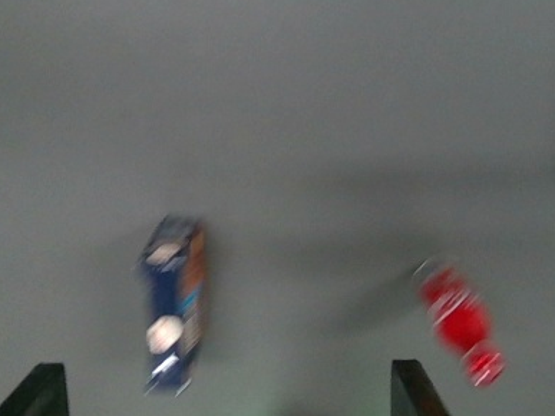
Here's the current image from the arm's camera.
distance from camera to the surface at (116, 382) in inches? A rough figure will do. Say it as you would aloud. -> twenty-seven inches
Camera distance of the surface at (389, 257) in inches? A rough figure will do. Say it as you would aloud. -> twenty-five inches
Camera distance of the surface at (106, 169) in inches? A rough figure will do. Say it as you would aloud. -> twenty-four inches
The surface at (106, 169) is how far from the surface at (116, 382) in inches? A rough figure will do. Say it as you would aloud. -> eleven inches
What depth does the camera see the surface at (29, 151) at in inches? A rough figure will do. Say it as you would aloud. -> twenty-three inches
